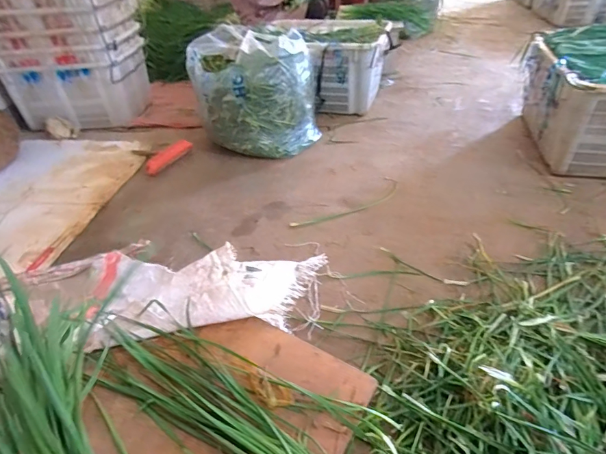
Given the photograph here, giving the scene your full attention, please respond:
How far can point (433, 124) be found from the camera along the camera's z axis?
1978mm

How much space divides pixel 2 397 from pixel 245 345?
348mm

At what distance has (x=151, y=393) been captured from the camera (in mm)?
556

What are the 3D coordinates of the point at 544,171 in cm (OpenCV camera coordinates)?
(92.8, -21.2, 158.5)

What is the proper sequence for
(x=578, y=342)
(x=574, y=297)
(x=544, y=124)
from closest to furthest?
(x=578, y=342)
(x=574, y=297)
(x=544, y=124)

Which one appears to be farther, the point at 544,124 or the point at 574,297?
the point at 544,124

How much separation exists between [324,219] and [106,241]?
794mm

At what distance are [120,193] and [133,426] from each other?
134.3cm

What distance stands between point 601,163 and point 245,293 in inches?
57.79

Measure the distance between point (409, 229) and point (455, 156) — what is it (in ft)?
1.847

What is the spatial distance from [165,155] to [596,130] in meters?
1.680

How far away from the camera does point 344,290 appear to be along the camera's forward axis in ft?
3.793

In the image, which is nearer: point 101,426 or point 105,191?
point 101,426

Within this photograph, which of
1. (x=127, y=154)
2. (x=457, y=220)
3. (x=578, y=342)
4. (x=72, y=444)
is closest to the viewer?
(x=72, y=444)

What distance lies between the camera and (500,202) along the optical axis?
4.737ft

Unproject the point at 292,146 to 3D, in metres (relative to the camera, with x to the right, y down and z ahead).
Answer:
(-0.051, -0.359, 1.790)

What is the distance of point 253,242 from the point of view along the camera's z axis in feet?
4.441

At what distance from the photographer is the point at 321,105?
2110 millimetres

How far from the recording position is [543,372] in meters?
0.875

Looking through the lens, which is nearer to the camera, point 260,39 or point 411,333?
point 411,333

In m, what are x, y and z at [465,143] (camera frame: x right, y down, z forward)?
(0.717, -0.369, 1.811)

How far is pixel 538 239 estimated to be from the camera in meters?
1.281

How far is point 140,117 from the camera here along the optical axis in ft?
7.692
